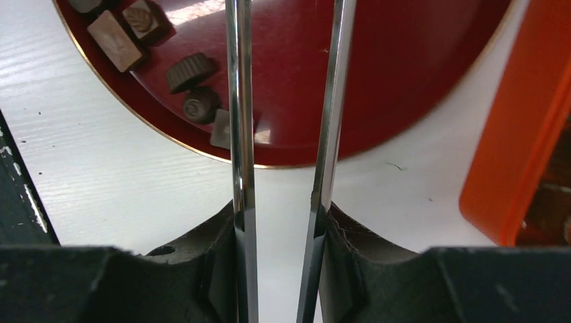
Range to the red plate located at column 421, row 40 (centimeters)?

That's 20 centimeters.

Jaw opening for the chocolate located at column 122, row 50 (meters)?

Best guess: 0.02 meters.

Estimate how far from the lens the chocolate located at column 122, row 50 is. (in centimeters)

Around 20 centimeters.

